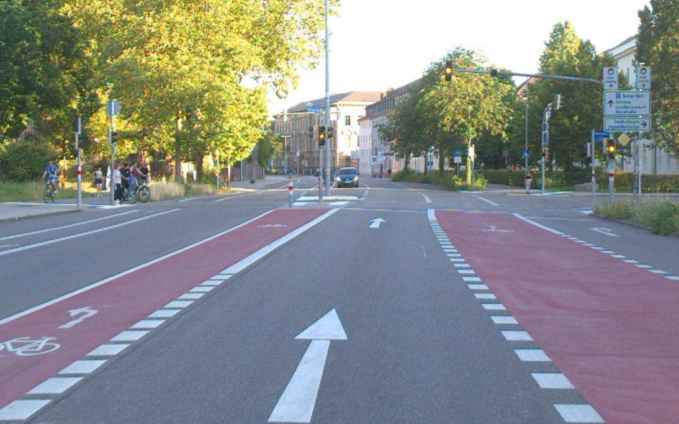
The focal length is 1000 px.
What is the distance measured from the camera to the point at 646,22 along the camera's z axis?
7275 cm

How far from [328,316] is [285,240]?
10264 millimetres

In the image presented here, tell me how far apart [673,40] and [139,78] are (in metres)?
38.2

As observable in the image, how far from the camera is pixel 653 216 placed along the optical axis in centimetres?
2810

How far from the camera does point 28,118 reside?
250 ft

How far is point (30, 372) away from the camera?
24.5 ft

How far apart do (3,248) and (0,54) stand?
60122 mm

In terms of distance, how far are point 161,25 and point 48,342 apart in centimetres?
5098

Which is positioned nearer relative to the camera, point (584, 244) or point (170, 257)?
point (170, 257)

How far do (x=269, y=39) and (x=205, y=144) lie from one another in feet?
40.4

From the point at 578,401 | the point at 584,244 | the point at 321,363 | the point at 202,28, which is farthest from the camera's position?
the point at 202,28

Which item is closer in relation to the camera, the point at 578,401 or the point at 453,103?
the point at 578,401

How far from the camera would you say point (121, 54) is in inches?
2445

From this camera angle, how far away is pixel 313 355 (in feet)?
26.7

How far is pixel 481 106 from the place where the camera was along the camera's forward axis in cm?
7354

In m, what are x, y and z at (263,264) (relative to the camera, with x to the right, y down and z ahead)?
(-1.16, 0.75, 15.51)

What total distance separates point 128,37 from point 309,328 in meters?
53.7

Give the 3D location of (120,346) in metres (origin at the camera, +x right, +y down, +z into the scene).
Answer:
(-1.82, 1.06, 8.51)

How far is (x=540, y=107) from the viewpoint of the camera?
7848 centimetres

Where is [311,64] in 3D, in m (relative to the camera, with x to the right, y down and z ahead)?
(-2.07, -10.55, 75.39)

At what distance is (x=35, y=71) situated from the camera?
7664cm

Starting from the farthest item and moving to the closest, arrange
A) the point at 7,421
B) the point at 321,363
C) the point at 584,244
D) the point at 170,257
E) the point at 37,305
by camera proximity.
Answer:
the point at 584,244 > the point at 170,257 > the point at 37,305 > the point at 321,363 > the point at 7,421
